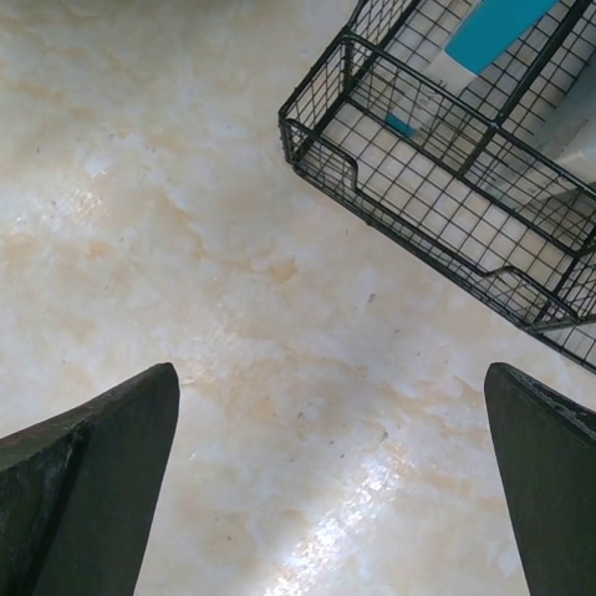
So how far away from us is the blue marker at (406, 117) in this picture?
32.2 cm

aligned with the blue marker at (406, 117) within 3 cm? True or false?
false

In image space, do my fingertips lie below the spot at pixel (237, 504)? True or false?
false

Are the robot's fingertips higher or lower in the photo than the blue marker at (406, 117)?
lower

